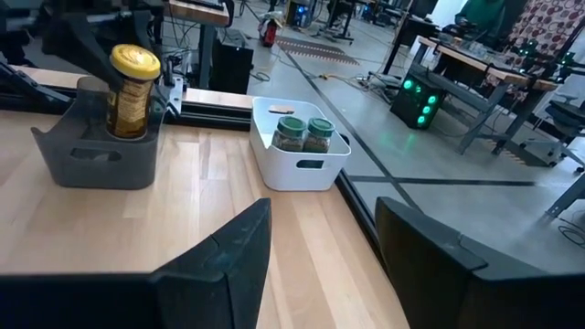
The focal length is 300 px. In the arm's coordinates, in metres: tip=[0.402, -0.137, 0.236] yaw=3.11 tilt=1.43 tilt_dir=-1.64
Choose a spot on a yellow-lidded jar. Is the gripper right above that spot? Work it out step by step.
Yellow-lidded jar: at (131, 87)
Going straight down, the gripper lands: below the picture
Offset right in the picture ≈ -0.181 m
Offset up in the picture ≈ 0.242 m
Picture right, in the arm's axes = (cos(yaw), sin(yaw)) = (cos(3.11), sin(3.11)) = (-1.000, 0.032)
Picture up, in the arm's axes = (-sin(yaw), cos(yaw)) = (-0.032, -1.000)
Move = offset right × picture right + offset up × picture up = -0.181 × (-1.000, 0.032) + 0.242 × (-0.032, -1.000) = (0.173, -0.248) m
New position = tip + move = (0.402, -0.137) + (0.173, -0.248) = (0.575, -0.385) m
Distance to move = √(0.173² + (-0.248)²) = 0.302 m
Lined up (within 0.02 m)? 0.302 ≥ 0.02, so no
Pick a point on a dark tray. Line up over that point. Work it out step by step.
Dark tray: at (96, 145)
Going straight down, the gripper lands: below the picture
Offset right in the picture ≈ -0.219 m
Offset up in the picture ≈ 0.236 m
Picture right, in the arm's axes = (cos(yaw), sin(yaw)) = (cos(3.11), sin(3.11)) = (-1.000, 0.032)
Picture up, in the arm's axes = (-sin(yaw), cos(yaw)) = (-0.032, -1.000)
Move = offset right × picture right + offset up × picture up = -0.219 × (-1.000, 0.032) + 0.236 × (-0.032, -1.000) = (0.211, -0.243) m
New position = tip + move = (0.402, -0.137) + (0.211, -0.243) = (0.613, -0.380) m
Distance to move = √(0.211² + (-0.243)²) = 0.322 m
Lined up before the move (within 0.02 m)? 0.322 ≥ 0.02, so no
